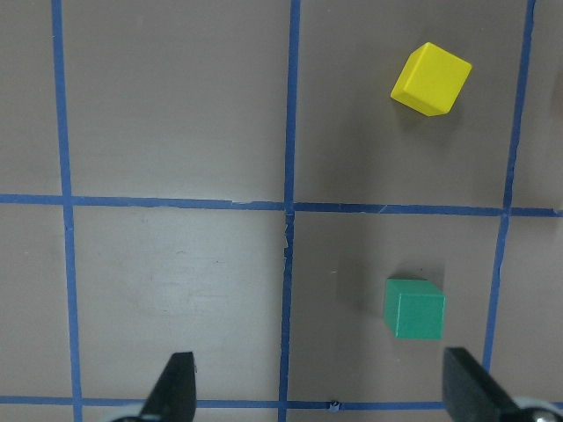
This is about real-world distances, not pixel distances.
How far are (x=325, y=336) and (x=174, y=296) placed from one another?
17.9cm

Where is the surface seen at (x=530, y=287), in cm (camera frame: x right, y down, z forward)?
(28.6, 8.6, 47.3)

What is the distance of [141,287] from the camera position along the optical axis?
460 millimetres

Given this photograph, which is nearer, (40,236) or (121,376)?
(40,236)

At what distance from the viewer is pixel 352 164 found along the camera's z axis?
444mm

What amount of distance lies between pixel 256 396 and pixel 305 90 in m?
0.36

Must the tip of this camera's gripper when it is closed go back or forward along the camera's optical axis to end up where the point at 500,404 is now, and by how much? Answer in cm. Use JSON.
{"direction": "back", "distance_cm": 5.1}

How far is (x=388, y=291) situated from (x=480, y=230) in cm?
12.5

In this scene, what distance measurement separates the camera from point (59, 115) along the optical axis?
0.43 meters

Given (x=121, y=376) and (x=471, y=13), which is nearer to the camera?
(x=471, y=13)

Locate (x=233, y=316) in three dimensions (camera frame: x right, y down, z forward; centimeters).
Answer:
(-5.8, 12.0, 46.8)

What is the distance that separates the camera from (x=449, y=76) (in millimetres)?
384

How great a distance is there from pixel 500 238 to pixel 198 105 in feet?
1.20

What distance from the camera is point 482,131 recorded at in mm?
442

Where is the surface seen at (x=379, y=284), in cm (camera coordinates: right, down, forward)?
(11.0, 8.2, 46.7)

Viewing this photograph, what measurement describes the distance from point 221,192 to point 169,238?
77 millimetres

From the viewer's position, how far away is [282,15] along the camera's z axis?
41.7 cm

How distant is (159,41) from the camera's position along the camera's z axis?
1.370ft

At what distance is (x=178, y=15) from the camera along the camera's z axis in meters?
0.41

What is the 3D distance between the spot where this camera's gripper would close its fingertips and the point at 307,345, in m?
0.33

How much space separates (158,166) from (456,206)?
1.083 ft

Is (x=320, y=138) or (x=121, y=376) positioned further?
(x=121, y=376)

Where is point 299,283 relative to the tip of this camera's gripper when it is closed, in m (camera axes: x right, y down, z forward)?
(0.005, 0.023, 0.304)

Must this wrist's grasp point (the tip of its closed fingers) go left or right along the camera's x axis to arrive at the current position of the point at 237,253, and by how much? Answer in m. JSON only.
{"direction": "left", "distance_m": 0.064}

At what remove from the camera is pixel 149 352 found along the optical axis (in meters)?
0.47
